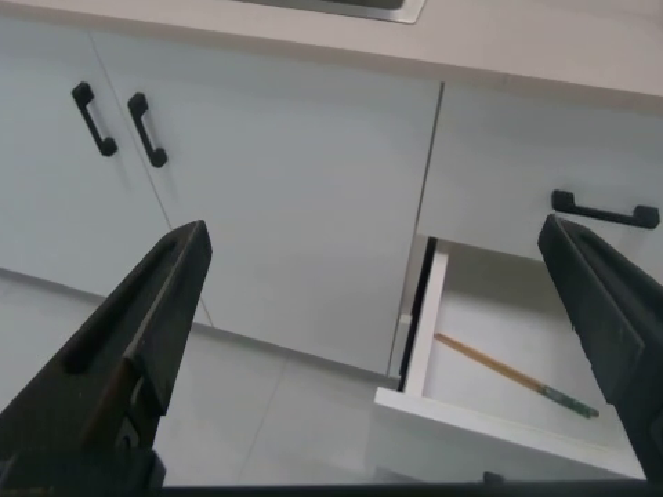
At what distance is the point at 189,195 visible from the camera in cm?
59.9

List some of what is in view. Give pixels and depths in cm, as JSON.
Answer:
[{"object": "chopstick", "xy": [510, 373], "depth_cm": 61.3}, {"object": "drawer", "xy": [457, 413], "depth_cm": 42.1}]

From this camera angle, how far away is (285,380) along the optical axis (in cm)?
93.4

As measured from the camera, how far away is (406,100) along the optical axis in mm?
401

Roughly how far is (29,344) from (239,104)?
0.845 meters

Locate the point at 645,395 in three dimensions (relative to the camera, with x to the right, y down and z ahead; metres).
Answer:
(0.059, 0.028, 0.081)

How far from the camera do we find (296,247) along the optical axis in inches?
24.06

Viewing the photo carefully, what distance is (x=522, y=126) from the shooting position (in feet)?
1.262

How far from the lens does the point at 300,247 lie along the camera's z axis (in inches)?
23.94

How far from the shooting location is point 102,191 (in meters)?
0.654

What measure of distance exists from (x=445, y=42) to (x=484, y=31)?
4.2 centimetres

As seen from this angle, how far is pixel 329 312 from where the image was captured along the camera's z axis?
705 millimetres

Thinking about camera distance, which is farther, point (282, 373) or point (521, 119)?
point (282, 373)

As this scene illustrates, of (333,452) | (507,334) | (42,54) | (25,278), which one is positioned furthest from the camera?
(25,278)

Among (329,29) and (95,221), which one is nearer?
(329,29)

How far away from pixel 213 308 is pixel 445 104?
0.572m

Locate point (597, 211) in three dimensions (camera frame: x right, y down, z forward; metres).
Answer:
(0.254, -0.035, 0.419)

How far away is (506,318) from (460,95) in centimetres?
40.4
